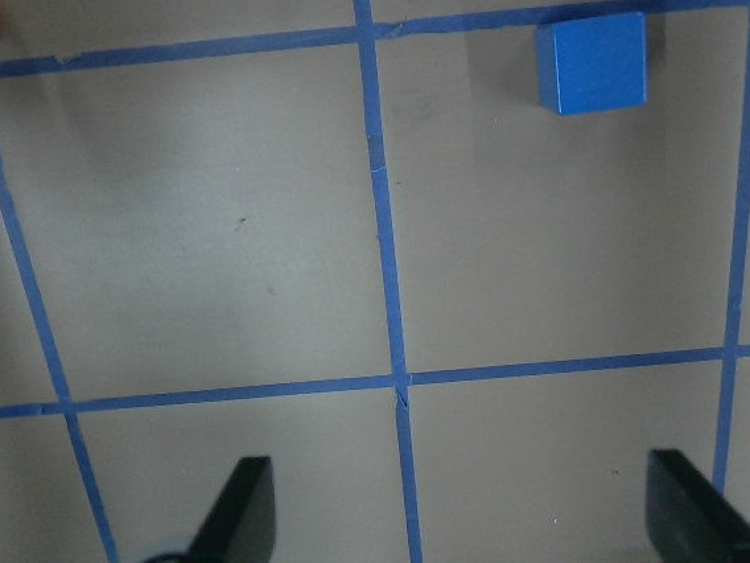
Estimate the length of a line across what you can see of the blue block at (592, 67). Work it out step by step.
Physical size ≈ 4.8 cm
Edges: (587, 19), (598, 110)
Size in pixels = sqrt((598 - 587)^2 + (110 - 19)^2) = 92 px
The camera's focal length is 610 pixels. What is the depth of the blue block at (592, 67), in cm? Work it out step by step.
Depth = focal length * physical size / size in pixels = 610 * 4.8 / 92 = 31.8 cm
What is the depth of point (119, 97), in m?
0.384
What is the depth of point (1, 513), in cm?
48.4
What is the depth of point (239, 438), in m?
0.463
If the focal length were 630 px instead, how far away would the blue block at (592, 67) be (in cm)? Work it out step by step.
Depth = focal length * physical size / size in pixels = 630 * 4.8 / 92 = 32.9 cm
